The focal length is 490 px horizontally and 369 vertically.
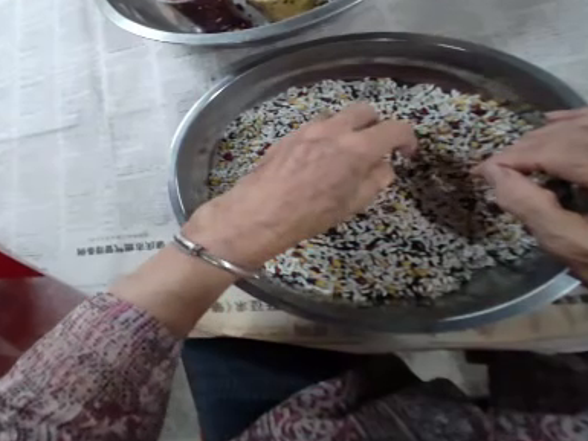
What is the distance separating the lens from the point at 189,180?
1.187 feet

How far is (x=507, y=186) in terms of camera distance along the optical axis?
11.79 inches

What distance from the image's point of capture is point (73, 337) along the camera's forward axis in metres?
0.258

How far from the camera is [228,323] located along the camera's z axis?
1.220 feet

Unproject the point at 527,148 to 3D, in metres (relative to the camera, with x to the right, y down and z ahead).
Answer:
(0.111, -0.052, 0.300)

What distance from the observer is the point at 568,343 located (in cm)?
36.5

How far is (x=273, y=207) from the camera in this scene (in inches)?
11.12

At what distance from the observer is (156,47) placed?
40.7 centimetres

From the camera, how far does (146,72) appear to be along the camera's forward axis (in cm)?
40.9

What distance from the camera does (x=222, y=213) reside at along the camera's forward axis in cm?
28.9
